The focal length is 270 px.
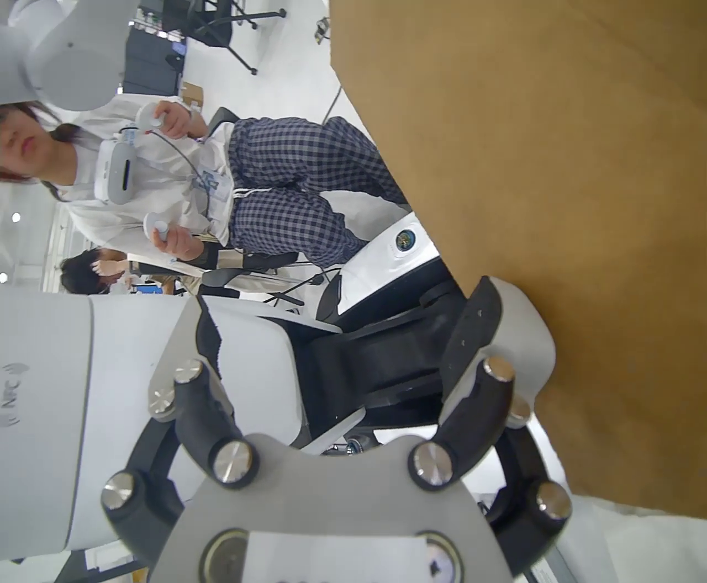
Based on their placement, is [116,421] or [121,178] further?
[121,178]

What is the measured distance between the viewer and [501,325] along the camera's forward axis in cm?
7.6

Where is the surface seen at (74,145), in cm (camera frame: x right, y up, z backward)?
(-68.7, 34.5, -61.4)

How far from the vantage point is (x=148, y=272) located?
0.996 metres

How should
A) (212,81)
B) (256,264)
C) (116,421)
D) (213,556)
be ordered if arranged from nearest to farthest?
(213,556) < (116,421) < (256,264) < (212,81)

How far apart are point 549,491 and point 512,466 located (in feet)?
0.036

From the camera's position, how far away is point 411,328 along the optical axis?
2.047ft

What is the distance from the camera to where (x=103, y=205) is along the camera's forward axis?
0.684 metres

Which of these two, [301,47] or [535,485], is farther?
[301,47]

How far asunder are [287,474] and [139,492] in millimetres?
38

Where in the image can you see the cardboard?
(553, 166)

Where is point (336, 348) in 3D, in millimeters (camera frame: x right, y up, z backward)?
(-21, -154, -604)

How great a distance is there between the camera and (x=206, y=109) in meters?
3.095

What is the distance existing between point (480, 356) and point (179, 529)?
81 millimetres

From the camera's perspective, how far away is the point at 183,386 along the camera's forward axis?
0.073 metres

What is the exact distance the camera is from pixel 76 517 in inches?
5.97

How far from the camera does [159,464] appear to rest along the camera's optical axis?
0.217 feet

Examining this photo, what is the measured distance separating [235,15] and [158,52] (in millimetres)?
2452
